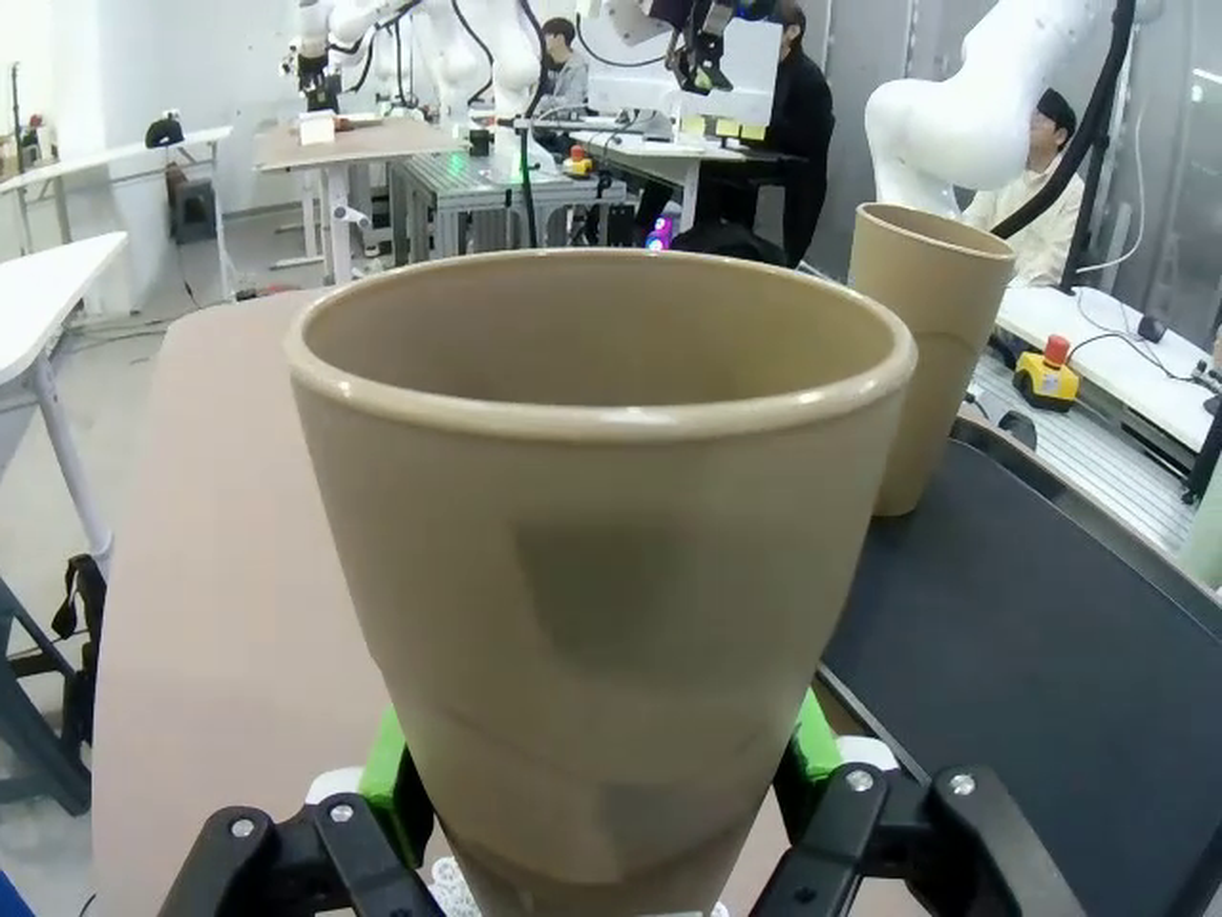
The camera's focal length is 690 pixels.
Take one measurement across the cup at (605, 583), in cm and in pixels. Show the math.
Real size ~ 5.5 cm
Endpoints: (348, 583), (848, 583)
Apparent size = 848 - 348 = 500 px
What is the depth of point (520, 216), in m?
1.987
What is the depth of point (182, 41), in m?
3.209
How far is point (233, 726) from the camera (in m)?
0.225
